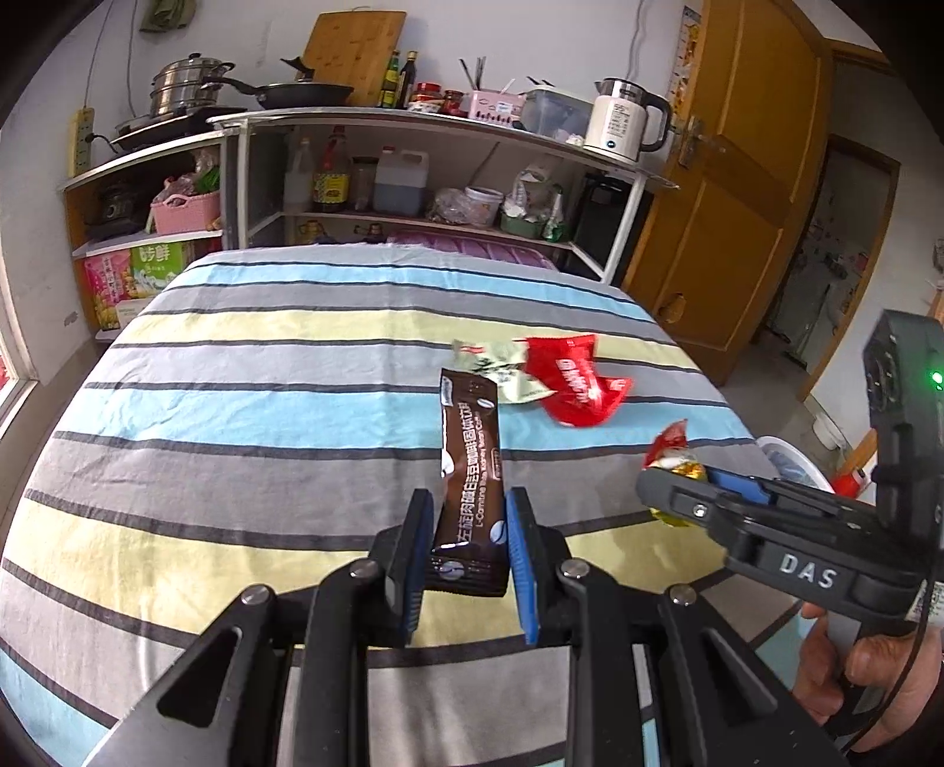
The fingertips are 39 mm off the tabletop.
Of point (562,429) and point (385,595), point (562,429) is lower.
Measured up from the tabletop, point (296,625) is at 64 mm.
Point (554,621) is 74 mm above the tabletop.
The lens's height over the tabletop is 150 mm.
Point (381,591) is 65 mm above the tabletop.
